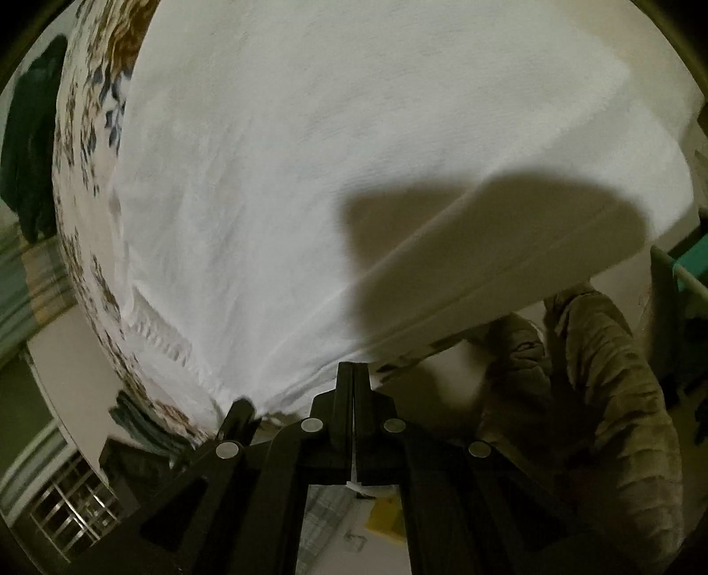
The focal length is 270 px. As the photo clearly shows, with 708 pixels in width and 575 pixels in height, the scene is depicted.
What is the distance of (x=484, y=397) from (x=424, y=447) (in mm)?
537

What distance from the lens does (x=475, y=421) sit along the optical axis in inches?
21.21

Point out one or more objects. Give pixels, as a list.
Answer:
- patterned bed cover (89, 146)
- pants (354, 176)

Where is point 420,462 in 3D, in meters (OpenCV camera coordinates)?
(0.017, 0.041, 0.060)

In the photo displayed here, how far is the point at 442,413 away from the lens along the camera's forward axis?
0.601 metres

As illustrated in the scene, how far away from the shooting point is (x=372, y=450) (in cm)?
6.9

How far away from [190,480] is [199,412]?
35.7cm

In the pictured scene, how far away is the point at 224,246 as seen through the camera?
5.22 inches

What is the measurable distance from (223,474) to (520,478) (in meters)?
0.074

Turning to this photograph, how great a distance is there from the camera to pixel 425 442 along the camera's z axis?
67 millimetres

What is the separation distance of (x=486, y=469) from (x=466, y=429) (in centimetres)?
60.9

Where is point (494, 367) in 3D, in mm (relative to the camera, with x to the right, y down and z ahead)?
(284, 134, 490)

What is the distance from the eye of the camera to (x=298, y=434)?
7.2 cm

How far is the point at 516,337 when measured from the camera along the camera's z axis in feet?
1.477

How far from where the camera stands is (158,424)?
2.678 ft
